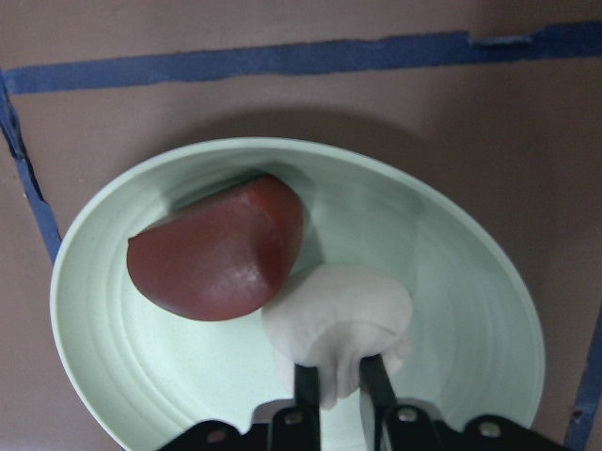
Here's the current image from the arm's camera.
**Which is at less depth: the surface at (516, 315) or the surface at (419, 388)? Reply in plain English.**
In this photo, of the surface at (516, 315) and the surface at (419, 388), the one closer to the camera is the surface at (516, 315).

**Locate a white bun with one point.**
(339, 315)

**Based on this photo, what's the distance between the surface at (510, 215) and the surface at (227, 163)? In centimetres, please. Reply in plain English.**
The surface at (227, 163) lies at a distance from the surface at (510, 215) of about 10.5 cm.

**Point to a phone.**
I can't find the phone in this picture.

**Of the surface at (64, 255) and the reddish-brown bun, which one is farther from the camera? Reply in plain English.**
Of the reddish-brown bun and the surface at (64, 255), the one with the larger depth is the surface at (64, 255).

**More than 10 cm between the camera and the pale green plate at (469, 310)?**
Yes.

